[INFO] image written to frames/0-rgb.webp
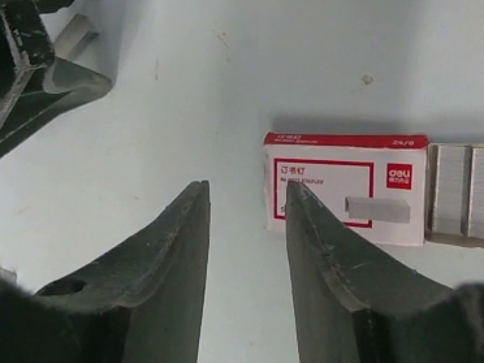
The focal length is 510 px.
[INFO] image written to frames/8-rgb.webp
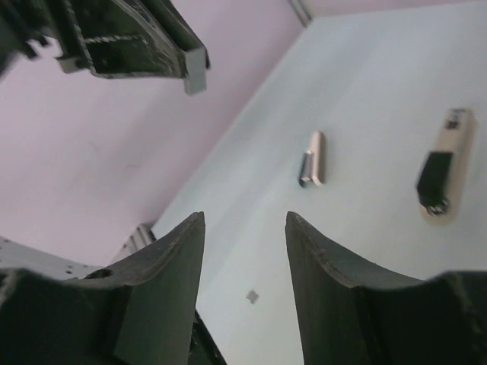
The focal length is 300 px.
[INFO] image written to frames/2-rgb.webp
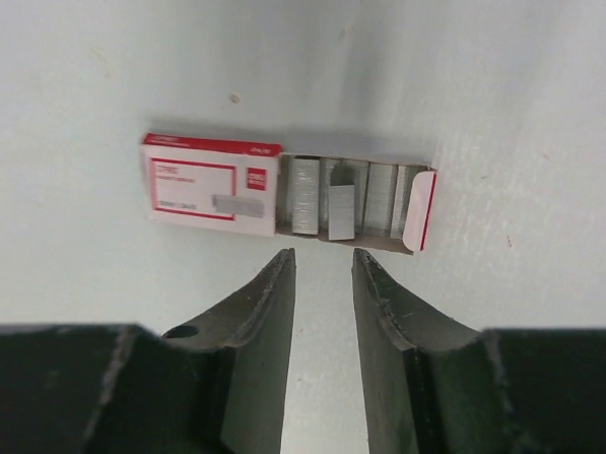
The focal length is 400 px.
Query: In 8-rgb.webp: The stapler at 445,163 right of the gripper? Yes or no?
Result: yes
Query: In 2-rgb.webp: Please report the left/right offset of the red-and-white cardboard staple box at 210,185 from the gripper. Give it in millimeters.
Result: 54 mm left
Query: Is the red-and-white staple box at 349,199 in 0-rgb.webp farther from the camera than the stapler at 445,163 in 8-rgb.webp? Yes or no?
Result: no
